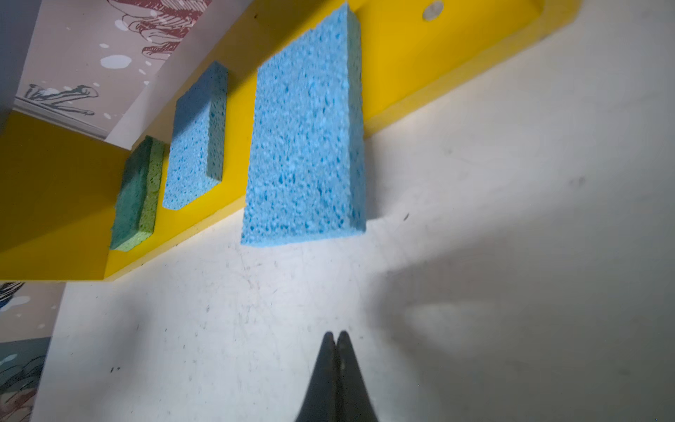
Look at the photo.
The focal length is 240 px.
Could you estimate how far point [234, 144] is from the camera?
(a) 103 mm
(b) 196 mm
b
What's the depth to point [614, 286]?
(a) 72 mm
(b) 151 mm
a
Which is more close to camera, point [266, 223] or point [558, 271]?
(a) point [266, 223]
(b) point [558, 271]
b
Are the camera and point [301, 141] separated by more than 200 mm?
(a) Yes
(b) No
b
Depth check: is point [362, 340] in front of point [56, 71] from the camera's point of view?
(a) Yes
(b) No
a
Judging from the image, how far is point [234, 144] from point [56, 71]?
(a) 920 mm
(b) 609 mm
b
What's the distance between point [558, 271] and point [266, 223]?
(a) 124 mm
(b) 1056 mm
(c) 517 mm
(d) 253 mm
a
